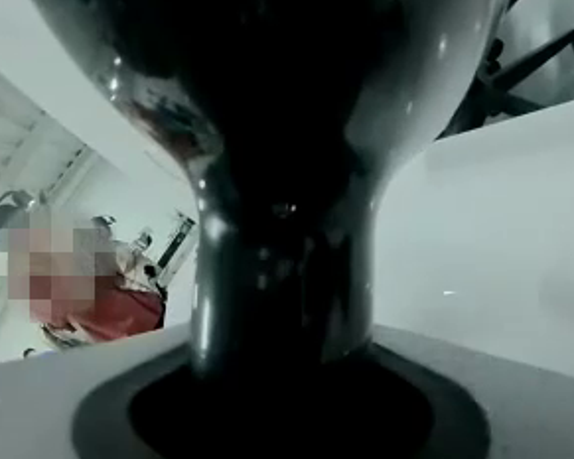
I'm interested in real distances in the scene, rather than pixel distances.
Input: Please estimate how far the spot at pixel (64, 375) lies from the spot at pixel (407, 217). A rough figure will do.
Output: Approximately 0.22 meters
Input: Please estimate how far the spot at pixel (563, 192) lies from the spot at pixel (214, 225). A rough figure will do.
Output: Approximately 0.16 meters
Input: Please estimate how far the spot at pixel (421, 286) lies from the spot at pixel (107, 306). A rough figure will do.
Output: Approximately 1.25 meters
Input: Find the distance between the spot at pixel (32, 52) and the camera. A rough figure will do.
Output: Approximately 0.99 meters
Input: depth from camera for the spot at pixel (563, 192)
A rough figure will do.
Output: Approximately 0.11 meters
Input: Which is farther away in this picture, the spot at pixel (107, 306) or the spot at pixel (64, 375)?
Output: The spot at pixel (107, 306)
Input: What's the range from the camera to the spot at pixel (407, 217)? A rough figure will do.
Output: Approximately 0.22 meters
